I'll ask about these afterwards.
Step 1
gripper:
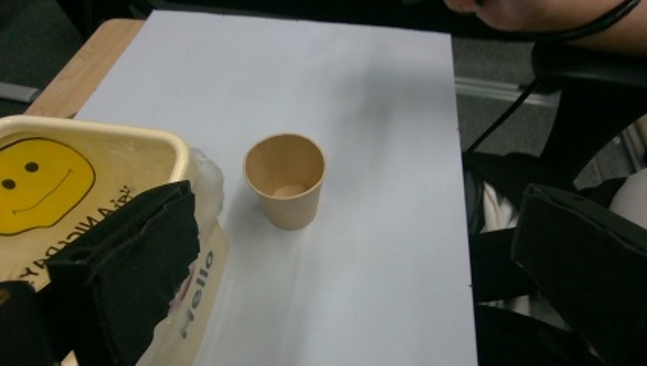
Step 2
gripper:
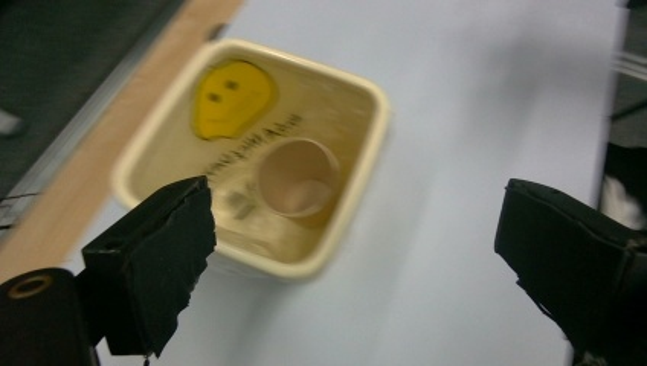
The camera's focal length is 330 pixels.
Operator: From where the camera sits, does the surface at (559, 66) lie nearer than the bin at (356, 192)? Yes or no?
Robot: No
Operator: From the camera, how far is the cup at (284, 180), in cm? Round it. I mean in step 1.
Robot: 37
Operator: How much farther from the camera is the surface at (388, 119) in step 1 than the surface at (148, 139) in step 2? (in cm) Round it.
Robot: 19
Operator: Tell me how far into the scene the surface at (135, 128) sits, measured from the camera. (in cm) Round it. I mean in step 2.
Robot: 43
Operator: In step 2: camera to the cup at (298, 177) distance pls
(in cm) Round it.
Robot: 37
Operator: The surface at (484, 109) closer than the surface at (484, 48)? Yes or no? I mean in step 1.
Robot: Yes
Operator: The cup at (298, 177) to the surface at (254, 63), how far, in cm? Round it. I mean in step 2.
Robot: 13
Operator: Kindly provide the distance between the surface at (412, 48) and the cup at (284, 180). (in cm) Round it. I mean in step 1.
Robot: 31
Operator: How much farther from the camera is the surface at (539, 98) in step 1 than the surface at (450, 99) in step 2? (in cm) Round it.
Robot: 92
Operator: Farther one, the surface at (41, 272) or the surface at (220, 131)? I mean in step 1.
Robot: surface at (220, 131)
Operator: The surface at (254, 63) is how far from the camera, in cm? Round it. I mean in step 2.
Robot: 28
